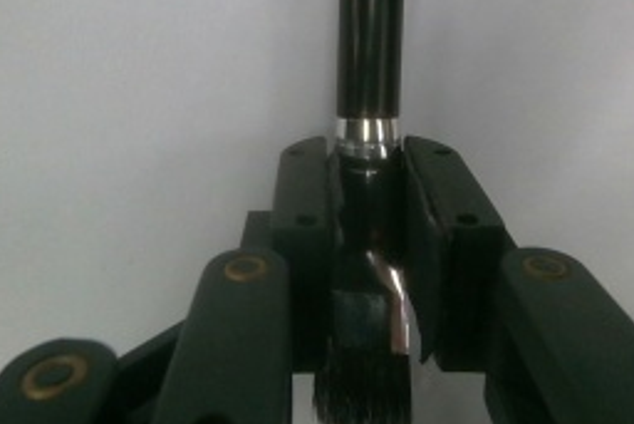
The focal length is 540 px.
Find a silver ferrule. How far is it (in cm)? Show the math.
Pixel: (367, 135)
Endpoints: (338, 138), (399, 138)
Apparent size = 399 - 338 = 61 px
Actual size ~ 1.0 cm
Distance from the camera = focal length * actual size / apparent size = 540 * 1.0 / 61 = 8.9 cm
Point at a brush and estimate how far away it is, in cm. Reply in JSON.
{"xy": [362, 407], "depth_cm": 8.7}
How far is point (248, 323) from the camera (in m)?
0.060
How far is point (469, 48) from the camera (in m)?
0.117
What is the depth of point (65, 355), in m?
0.059
